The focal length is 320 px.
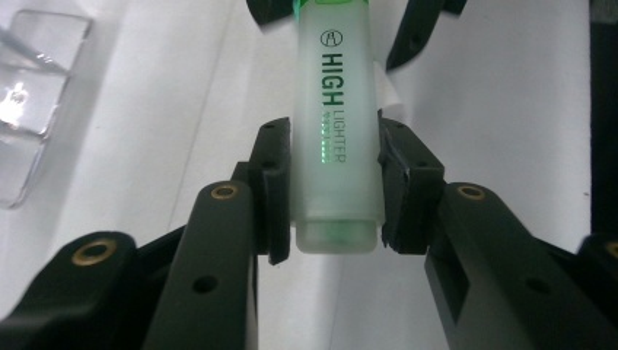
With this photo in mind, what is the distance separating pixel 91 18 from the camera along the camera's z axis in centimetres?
20.1

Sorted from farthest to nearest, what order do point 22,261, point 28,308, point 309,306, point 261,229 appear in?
1. point 22,261
2. point 309,306
3. point 261,229
4. point 28,308

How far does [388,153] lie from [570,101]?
14.4 cm

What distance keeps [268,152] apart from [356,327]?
105mm

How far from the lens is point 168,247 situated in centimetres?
6.4

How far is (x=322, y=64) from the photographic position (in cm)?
8.7

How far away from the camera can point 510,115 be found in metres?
0.16

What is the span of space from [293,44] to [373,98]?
4.48 inches

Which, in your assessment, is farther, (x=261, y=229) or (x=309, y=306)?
(x=309, y=306)

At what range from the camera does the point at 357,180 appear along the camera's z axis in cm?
7.4

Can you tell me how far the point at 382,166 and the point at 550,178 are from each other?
12.2cm

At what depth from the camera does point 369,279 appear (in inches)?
5.77

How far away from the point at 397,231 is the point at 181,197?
5.05 inches

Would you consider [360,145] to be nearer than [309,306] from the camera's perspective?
Yes

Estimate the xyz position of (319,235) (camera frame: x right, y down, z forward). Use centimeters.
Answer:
(0.3, 1.4, 7.2)

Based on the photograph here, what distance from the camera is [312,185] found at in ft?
0.24

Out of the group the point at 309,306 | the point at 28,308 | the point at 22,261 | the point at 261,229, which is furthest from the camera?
the point at 22,261

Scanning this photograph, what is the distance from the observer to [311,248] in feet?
0.24

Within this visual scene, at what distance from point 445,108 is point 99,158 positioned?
0.624 feet

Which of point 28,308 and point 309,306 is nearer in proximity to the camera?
point 28,308

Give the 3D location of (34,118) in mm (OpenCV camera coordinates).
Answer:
(-161, -33, 185)

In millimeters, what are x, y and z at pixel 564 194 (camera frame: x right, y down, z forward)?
(121, 10, 147)

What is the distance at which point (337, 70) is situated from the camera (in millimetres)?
87
